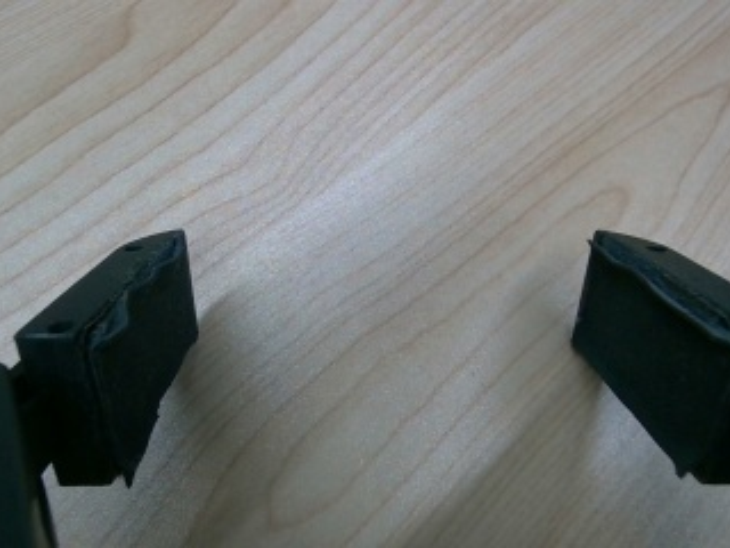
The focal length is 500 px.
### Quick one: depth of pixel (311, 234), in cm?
11.3 cm.

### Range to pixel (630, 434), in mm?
About 98 mm from the camera.

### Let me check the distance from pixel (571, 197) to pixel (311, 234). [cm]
6.3 cm

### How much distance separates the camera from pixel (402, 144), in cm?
12.4 cm from the camera.

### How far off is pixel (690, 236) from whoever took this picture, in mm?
It's roughly 117 mm from the lens.

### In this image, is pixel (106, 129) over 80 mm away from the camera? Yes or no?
Yes.

